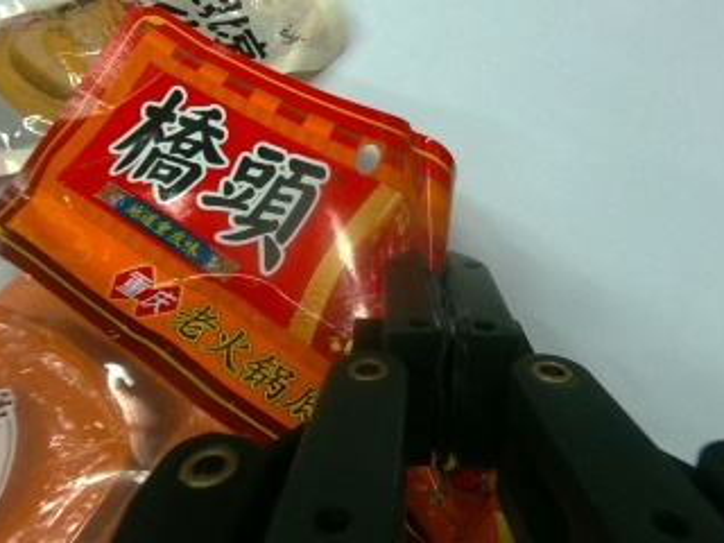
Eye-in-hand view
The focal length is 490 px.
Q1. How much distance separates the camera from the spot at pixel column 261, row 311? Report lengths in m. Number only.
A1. 0.130

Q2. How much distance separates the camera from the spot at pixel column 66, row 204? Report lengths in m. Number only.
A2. 0.147

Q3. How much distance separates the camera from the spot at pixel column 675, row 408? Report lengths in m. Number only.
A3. 0.127

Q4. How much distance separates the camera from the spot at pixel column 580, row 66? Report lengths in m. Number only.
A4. 0.190

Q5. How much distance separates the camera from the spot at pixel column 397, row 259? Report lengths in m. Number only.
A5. 0.107

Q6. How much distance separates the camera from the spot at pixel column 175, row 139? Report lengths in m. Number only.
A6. 0.148

